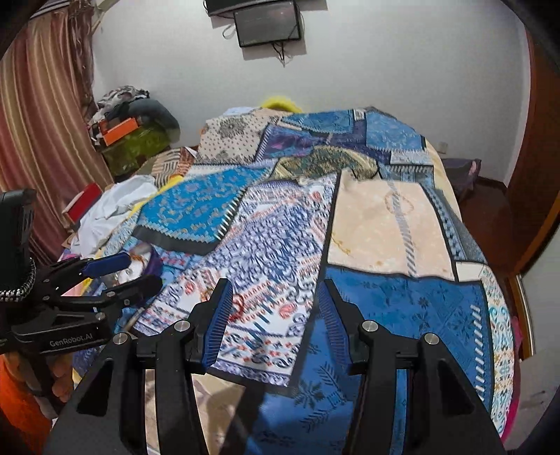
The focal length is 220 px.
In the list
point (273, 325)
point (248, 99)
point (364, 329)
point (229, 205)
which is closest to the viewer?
point (364, 329)

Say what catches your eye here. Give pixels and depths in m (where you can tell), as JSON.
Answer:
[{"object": "dish", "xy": [139, 263], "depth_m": 0.280}, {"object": "striped curtain", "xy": [38, 139]}, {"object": "cluttered green box", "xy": [137, 143], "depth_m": 1.307}, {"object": "red bangle", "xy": [238, 304]}, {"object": "wall screen", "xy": [267, 23]}]

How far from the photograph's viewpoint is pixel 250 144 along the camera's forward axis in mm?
631

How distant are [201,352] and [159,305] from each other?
17.4 centimetres

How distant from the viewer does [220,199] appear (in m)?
0.382

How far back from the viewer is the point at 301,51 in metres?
1.005

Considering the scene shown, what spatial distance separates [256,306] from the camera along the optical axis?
0.191m

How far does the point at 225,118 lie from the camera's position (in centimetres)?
66.5

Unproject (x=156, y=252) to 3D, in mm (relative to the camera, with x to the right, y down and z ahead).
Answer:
(-174, 32, 292)

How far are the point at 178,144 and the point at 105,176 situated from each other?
735mm

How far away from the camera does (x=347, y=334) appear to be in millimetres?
71

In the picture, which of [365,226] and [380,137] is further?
[380,137]

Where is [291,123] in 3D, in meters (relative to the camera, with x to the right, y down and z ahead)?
(0.063, -0.380, 0.687)

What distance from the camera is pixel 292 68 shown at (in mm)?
1109

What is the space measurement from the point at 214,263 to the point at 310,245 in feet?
0.361

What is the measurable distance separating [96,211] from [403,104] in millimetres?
1851

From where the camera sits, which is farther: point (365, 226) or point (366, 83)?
point (366, 83)

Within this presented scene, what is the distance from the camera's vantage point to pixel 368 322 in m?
0.075
